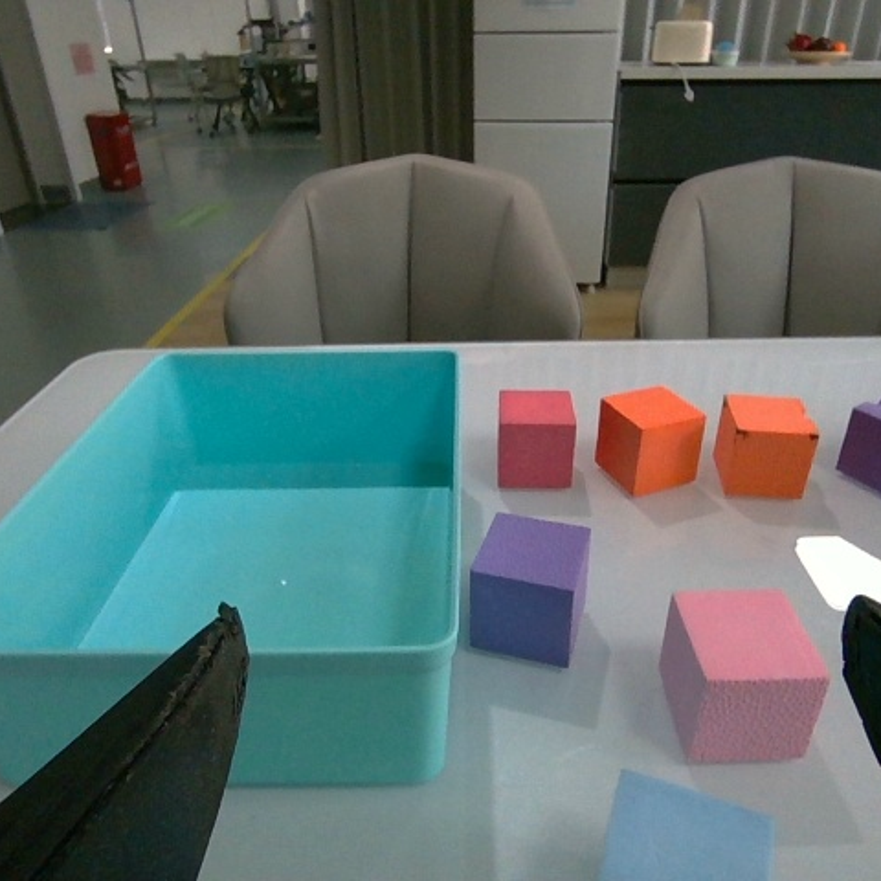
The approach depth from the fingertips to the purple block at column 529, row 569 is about 238 mm.
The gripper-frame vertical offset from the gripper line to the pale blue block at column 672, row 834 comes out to 190 mm down.
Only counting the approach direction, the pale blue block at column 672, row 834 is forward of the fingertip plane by 86 mm.
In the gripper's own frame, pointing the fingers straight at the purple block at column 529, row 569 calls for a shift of 30 mm to the right and 188 mm down.
